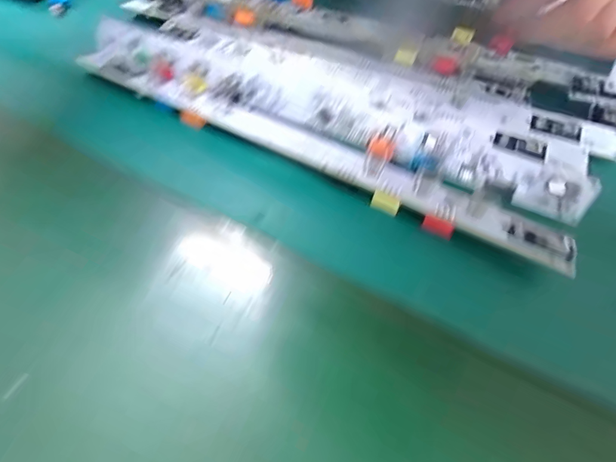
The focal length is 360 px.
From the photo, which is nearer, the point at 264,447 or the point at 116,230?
the point at 264,447

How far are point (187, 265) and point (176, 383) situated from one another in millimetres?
159

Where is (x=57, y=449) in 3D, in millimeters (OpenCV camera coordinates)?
(-286, 249, 416)

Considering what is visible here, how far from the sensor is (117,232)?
48.6 cm

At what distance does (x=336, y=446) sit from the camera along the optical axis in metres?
0.400

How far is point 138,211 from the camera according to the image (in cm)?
49.7

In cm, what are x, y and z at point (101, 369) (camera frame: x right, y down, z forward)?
(-26.1, 17.4, 46.0)

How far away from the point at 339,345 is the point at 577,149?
0.351 metres

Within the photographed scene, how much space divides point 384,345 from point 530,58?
1.046 ft

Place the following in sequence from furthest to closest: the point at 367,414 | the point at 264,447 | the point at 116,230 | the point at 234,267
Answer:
the point at 234,267, the point at 116,230, the point at 264,447, the point at 367,414

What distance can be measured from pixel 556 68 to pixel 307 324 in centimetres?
39.2

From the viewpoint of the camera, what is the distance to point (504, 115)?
8.21 inches

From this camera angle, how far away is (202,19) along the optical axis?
0.851 feet

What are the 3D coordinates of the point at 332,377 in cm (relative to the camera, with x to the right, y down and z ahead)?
(3.0, 18.1, 45.1)

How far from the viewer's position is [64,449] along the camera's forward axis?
41.9 centimetres

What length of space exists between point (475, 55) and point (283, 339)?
1.320 ft

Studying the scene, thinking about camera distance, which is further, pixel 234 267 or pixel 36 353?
pixel 234 267

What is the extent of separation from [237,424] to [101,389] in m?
0.175

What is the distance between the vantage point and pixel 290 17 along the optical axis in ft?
0.861

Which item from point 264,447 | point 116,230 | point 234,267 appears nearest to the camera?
point 264,447

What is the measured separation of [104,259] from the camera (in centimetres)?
47.7

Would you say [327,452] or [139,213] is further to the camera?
[139,213]

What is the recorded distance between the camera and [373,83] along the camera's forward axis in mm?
222
